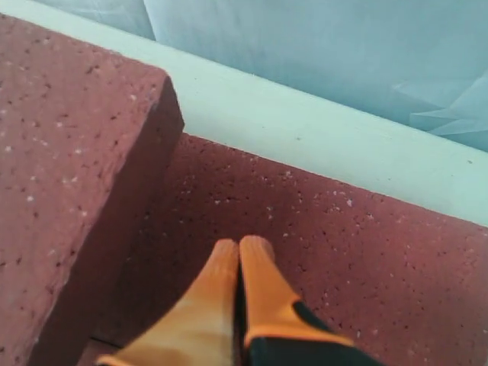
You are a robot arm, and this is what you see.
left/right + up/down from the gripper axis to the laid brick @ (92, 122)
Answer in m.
Left: 0.047 m; up: 0.043 m.
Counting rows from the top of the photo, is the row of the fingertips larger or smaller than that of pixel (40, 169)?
Larger.
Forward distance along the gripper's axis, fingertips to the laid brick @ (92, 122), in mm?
16 mm.
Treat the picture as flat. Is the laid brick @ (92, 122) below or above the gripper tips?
Above.
